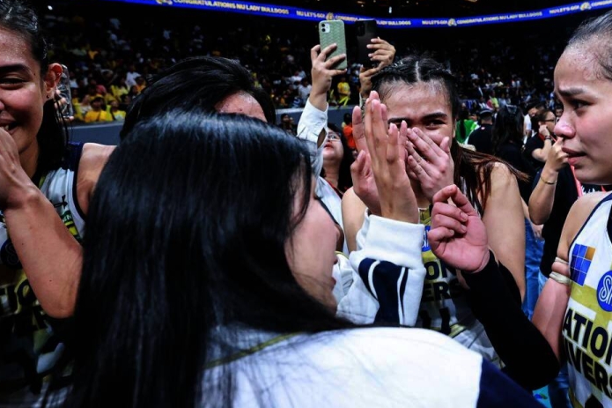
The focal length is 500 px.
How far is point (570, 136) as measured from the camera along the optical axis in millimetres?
1278

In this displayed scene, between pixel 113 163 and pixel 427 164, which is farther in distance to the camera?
pixel 427 164

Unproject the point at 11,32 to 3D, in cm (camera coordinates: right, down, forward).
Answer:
(-79, -47, 145)

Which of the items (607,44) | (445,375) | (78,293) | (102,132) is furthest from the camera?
(102,132)

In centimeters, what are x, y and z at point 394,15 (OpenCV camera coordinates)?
(423, -890, 2297)

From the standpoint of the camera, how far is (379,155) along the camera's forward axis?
148 centimetres

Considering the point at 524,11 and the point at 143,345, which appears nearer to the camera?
the point at 143,345

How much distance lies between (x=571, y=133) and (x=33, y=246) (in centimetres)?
136

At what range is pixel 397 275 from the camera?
51.5 inches

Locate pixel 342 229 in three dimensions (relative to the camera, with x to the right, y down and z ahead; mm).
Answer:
(181, 117, 2303)

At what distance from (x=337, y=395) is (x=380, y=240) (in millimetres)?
771

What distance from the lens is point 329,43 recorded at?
266 centimetres

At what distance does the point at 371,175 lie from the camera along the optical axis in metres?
1.82

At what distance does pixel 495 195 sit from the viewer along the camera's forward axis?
196 centimetres

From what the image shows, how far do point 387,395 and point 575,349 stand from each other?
1007 millimetres

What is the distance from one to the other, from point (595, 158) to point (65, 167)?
153 cm

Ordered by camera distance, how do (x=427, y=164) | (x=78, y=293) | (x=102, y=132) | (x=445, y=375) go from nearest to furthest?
(x=445, y=375) < (x=78, y=293) < (x=427, y=164) < (x=102, y=132)

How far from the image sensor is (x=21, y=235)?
1.22 meters

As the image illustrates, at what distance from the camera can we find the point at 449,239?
1.40 metres

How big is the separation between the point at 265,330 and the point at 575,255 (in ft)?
3.84

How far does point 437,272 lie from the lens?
1839 mm

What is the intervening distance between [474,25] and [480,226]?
2632 cm

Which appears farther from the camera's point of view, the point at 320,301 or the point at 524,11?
the point at 524,11
